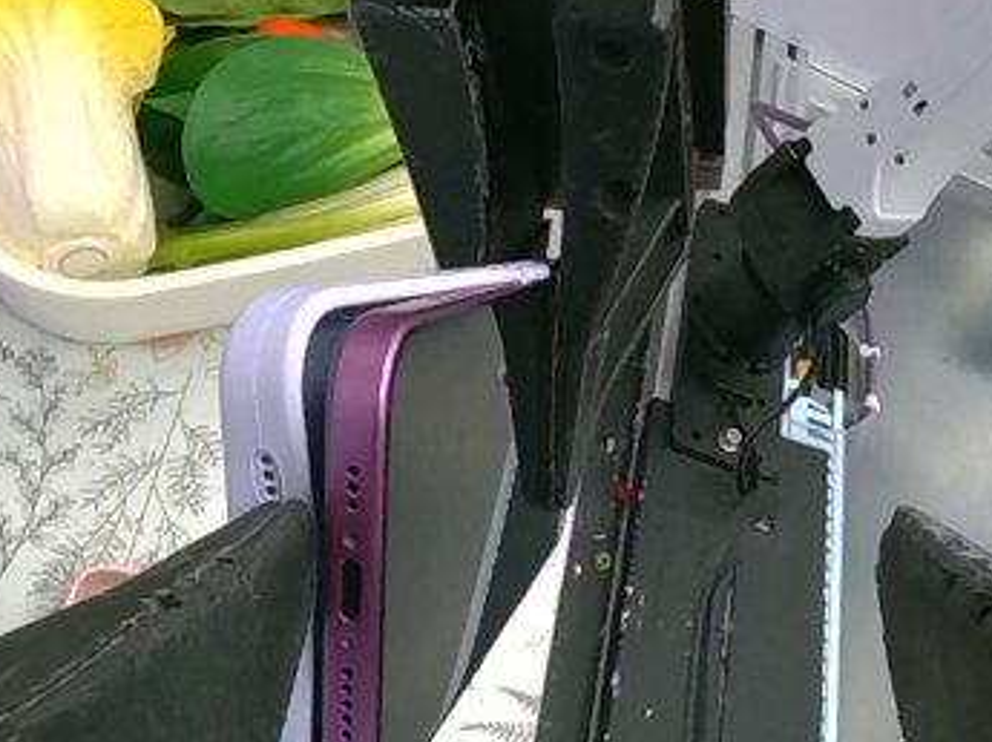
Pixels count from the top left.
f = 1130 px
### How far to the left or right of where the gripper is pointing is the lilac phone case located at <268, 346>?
left by 0.042 m

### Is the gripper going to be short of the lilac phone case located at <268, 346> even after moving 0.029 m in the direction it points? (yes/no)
no

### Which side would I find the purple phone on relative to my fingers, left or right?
left

